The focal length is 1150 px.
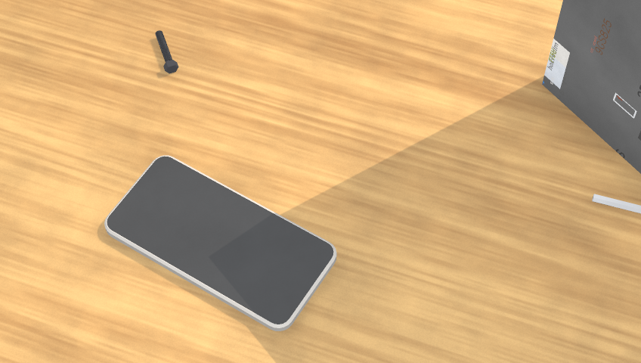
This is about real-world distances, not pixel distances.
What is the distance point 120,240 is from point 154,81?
0.140 meters

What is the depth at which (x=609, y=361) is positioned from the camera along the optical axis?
29.32 inches

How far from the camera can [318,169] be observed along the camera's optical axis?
2.706 ft

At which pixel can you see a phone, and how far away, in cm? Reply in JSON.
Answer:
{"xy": [221, 242], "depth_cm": 78.5}

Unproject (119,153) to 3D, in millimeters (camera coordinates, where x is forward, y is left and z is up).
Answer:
(835, 146, 21)

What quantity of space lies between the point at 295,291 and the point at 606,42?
266 millimetres

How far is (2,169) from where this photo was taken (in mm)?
829

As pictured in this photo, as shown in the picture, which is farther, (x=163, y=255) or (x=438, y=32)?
(x=438, y=32)

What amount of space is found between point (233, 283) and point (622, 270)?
10.35 inches

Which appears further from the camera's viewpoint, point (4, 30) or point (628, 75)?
point (4, 30)

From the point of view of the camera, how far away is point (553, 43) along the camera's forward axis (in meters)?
0.818

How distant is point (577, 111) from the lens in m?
0.841

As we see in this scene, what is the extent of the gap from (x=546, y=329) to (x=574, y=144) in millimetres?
150

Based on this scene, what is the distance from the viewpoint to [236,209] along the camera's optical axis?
31.44 inches

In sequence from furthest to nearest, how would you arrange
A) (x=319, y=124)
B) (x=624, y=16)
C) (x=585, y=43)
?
(x=319, y=124) > (x=585, y=43) > (x=624, y=16)

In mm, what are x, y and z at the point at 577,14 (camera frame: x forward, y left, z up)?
(775, -174, 112)

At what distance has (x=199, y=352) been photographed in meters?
0.752

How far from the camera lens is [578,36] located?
0.789 metres
